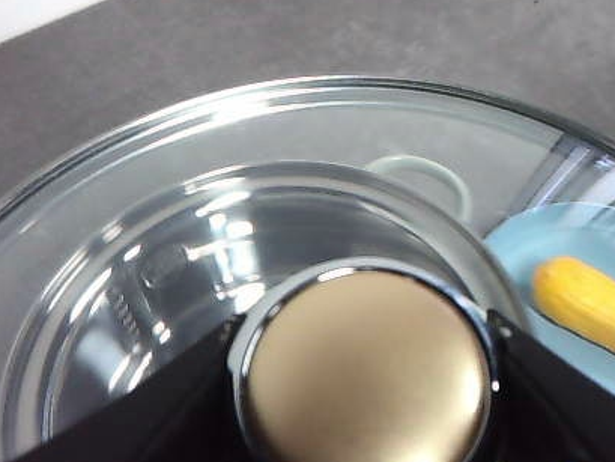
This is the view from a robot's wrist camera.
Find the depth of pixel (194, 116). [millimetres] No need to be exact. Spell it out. two hundred thirteen millimetres
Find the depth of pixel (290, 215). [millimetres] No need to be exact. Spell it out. one hundred ninety-eight millimetres
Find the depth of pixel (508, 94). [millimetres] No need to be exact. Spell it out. six hundred nine millimetres
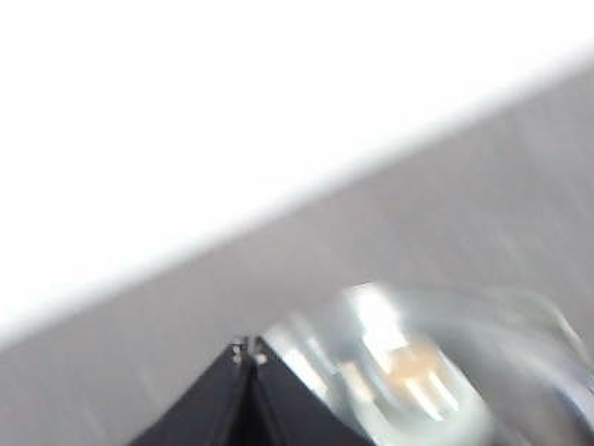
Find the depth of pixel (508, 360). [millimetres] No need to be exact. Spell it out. four hundred sixty-six millimetres
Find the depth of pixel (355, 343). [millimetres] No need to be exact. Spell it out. four hundred ninety millimetres
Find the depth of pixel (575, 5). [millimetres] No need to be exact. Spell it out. one thousand seventy-five millimetres
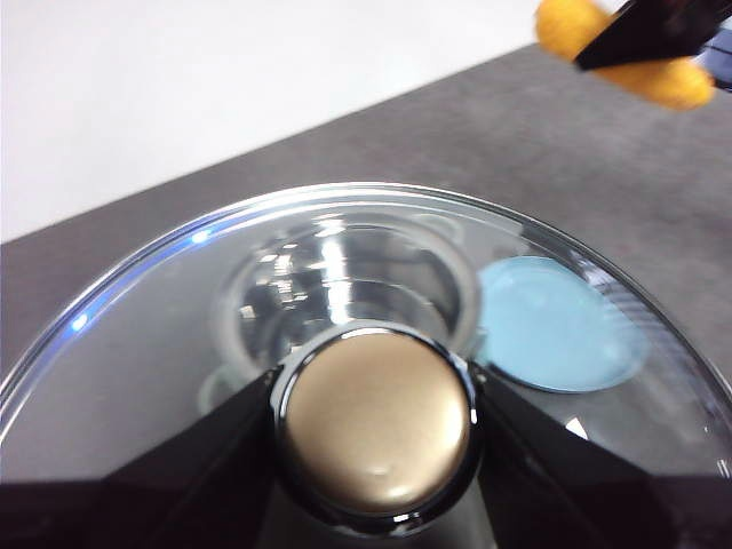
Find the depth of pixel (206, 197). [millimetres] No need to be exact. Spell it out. eight hundred fifteen millimetres
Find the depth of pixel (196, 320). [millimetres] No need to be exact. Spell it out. one hundred ninety-six millimetres
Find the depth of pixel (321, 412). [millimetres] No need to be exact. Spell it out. one hundred one millimetres
